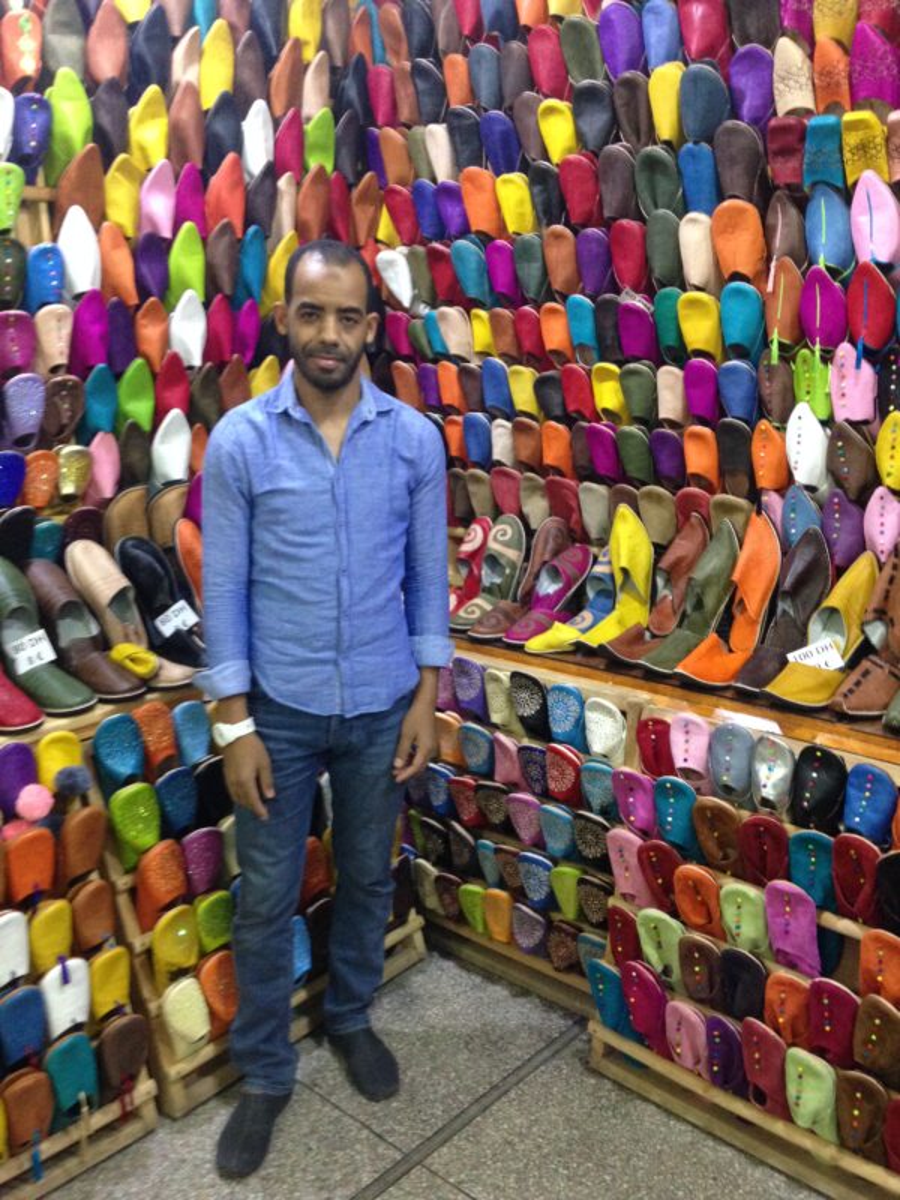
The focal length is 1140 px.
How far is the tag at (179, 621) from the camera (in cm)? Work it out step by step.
Edges: (160, 634), (193, 609)
True size ~ 9.4 cm
Size in pixels = sqrt((193 - 160)**2 + (634 - 609)**2) = 41 px
Distance = focal length * true size / size in pixels = 1140 * 9.4 / 41 = 261.4 cm
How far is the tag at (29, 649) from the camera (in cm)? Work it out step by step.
Edges: (11, 659), (51, 642)
True size ~ 9.1 cm
Size in pixels = sqrt((51 - 11)**2 + (659 - 642)**2) = 43 px
Distance = focal length * true size / size in pixels = 1140 * 9.1 / 43 = 241.3 cm
